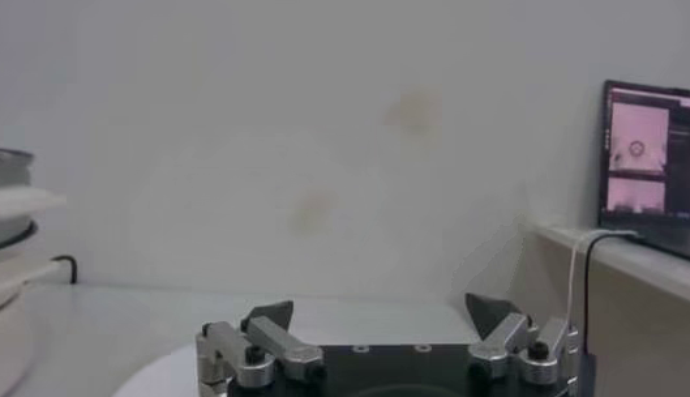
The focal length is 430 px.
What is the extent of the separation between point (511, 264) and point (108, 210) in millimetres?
673

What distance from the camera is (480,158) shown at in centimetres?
72.1

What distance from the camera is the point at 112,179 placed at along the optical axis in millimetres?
677

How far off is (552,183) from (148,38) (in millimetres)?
698

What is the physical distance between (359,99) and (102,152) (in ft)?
1.34

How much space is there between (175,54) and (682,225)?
2.891ft

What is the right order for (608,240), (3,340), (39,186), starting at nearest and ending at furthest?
(3,340)
(608,240)
(39,186)

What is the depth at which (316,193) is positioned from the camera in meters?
0.70

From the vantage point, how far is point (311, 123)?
689mm

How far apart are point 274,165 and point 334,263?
0.19 meters

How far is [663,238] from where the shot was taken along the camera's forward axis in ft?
1.96

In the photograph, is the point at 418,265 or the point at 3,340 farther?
the point at 418,265

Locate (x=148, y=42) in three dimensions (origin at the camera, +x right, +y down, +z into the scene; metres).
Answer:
(-0.296, -0.234, 0.659)

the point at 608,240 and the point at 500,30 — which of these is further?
the point at 500,30

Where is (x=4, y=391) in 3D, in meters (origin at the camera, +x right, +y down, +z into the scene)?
(-0.304, 0.172, 0.390)

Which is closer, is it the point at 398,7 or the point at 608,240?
the point at 608,240

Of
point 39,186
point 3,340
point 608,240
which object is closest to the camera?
point 3,340

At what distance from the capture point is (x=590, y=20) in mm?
712

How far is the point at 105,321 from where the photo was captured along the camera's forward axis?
0.57 metres

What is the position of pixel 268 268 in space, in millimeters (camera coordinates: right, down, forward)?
(-125, 115, 709)

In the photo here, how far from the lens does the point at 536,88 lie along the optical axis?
71.6 centimetres

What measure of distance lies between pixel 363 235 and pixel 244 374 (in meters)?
0.58

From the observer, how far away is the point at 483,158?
721 mm
